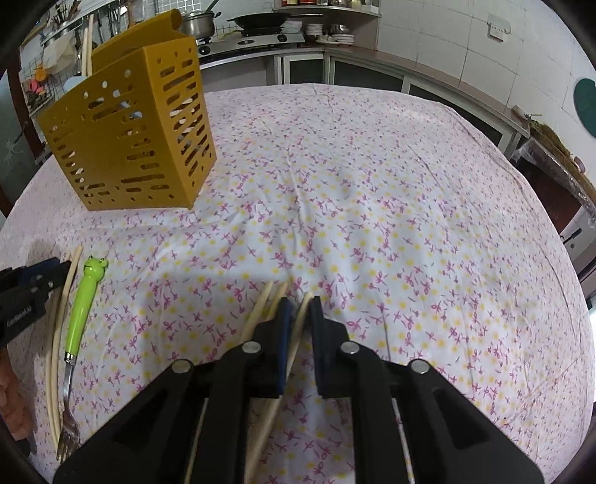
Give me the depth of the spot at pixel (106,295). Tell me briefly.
The spot at pixel (106,295) appears at a camera distance of 0.12 m.
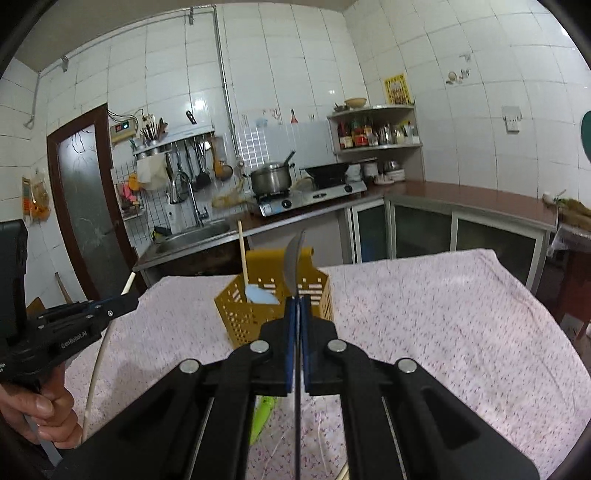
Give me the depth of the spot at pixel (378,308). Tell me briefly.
The spot at pixel (378,308) appears at a camera distance of 0.41 m.
